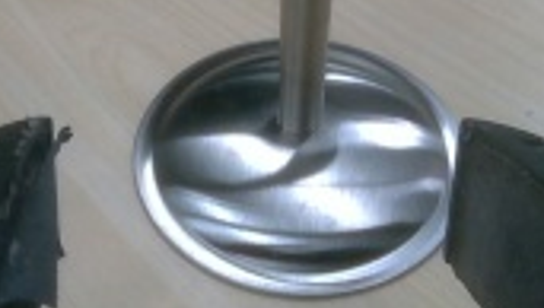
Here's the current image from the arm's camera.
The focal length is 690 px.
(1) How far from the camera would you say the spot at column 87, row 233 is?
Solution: 11.4 inches.
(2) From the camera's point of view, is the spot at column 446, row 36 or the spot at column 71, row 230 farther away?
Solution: The spot at column 446, row 36.
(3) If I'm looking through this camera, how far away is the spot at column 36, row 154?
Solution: 3.4 inches.
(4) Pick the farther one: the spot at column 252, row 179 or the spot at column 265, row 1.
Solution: The spot at column 265, row 1.
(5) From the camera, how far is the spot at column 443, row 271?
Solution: 11.3 inches.
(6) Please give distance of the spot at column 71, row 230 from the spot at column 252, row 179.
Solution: 3.2 inches.
